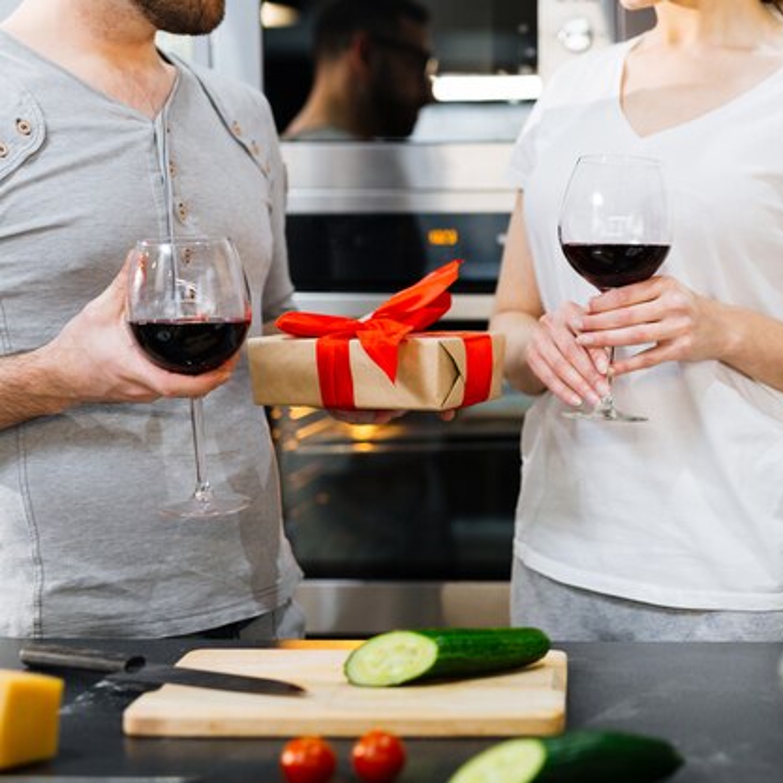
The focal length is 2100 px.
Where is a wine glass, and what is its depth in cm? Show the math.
Location: (190, 331)
Endpoints: (183, 239), (209, 515)
Size in the image = √((209 - 183)² + (515 - 239)²) = 277 px
Physical size ≈ 21.2 cm
Depth = focal length · physical size / size in the image = 2100 · 21.2 / 277 = 160.7 cm
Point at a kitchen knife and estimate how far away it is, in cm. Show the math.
Location: (145, 671)
Endpoints: (21, 652), (303, 690)
Size in the image = √((303 - 21)² + (690 - 652)²) = 285 px
Physical size ≈ 20.5 cm
Depth = focal length · physical size / size in the image = 2100 · 20.5 / 285 = 151.1 cm
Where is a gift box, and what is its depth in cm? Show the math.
Location: (380, 357)
Endpoints: (250, 365), (504, 348)
Size in the image = √((504 - 250)² + (365 - 348)²) = 255 px
Physical size ≈ 20.8 cm
Depth = focal length · physical size / size in the image = 2100 · 20.8 / 255 = 171.3 cm
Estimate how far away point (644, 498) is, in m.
1.885
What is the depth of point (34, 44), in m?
1.865
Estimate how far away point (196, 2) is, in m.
1.911
